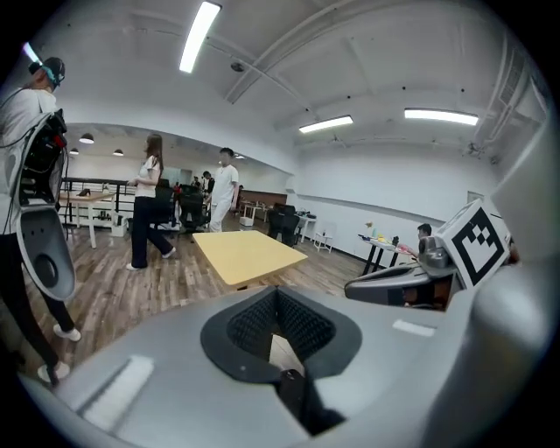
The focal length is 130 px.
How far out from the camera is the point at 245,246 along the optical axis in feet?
2.93

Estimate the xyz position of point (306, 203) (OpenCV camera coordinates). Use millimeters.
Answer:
(1056, -670, 4628)

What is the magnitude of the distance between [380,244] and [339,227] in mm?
2151

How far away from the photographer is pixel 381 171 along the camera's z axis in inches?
109.56

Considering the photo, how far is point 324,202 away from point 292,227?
2541mm

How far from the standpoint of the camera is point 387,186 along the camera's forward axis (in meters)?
2.73

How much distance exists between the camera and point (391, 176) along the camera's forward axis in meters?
2.62

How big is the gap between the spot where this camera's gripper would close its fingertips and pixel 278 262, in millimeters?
663

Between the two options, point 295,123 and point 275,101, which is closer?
point 275,101

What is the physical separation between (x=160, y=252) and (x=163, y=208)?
1006 millimetres

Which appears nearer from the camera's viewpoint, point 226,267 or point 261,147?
point 226,267

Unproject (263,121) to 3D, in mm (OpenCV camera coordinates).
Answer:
(-402, -3036, 3377)

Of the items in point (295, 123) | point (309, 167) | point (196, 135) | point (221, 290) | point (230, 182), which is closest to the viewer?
point (221, 290)

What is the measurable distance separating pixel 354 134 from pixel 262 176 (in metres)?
4.54

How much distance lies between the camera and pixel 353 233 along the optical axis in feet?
11.33

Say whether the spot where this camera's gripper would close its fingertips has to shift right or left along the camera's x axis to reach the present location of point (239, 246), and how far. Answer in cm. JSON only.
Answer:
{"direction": "left", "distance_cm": 26.8}

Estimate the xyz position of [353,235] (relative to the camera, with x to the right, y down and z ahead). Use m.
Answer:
(2.181, 0.397, 3.472)

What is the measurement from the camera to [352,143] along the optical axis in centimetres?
322.9

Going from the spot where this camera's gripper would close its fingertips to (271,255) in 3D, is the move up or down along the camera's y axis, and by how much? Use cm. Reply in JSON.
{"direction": "down", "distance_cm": 16.5}

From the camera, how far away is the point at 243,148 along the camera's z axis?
3258 millimetres

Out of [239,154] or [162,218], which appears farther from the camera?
[239,154]

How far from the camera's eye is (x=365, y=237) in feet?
6.83

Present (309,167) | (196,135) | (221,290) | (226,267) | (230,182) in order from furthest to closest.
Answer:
(309,167) → (196,135) → (230,182) → (221,290) → (226,267)

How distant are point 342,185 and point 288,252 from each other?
351.9cm

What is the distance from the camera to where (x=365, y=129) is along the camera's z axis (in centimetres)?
254.8

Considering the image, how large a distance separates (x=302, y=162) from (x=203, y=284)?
476.5 centimetres

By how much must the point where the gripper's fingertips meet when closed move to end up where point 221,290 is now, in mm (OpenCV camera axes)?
(-655, 744, 1263)
